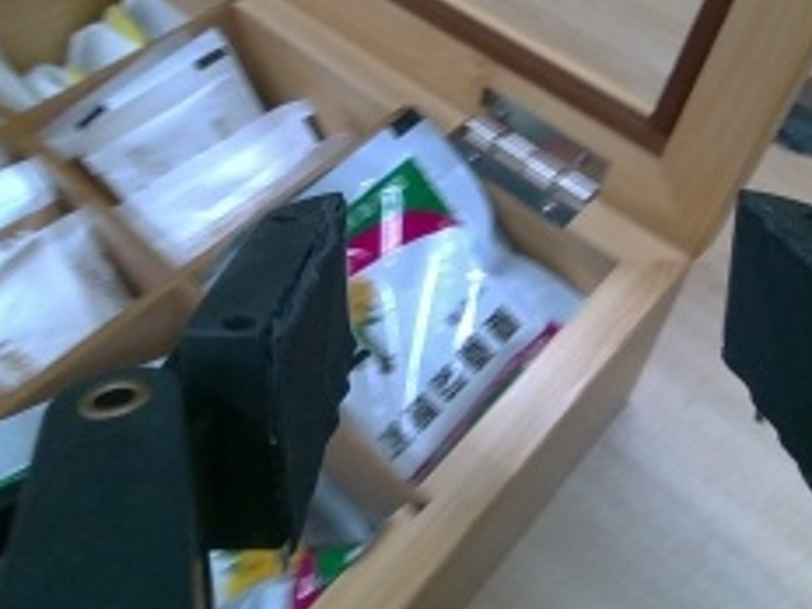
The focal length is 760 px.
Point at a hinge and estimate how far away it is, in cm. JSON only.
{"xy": [519, 152], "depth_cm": 18.9}
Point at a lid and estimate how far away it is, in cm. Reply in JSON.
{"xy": [649, 33], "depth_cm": 33.6}
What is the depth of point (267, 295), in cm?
7.6
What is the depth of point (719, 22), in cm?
15.1
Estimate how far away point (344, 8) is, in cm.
21.3
